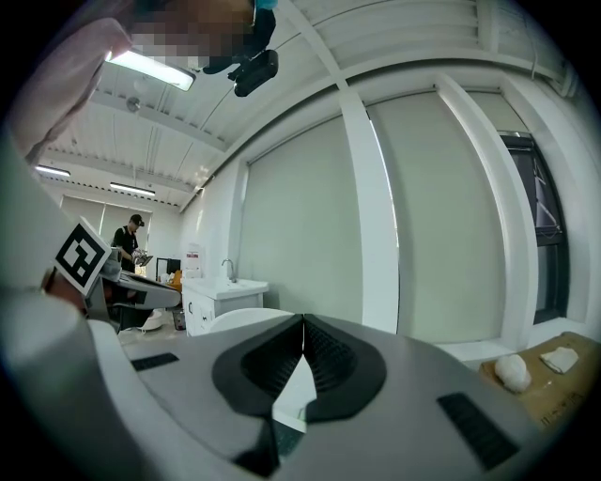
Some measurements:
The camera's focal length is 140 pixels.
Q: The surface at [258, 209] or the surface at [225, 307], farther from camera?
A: The surface at [258, 209], I'd say.
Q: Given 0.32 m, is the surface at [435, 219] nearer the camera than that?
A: No
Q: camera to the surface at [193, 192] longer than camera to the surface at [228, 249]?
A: Yes
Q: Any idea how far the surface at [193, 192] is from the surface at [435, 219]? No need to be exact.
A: Best guess: 4.4 m.
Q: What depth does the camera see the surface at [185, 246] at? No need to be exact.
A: I'd say 3.2 m.
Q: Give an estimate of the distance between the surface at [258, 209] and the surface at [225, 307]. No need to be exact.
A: Estimated: 1.2 m.
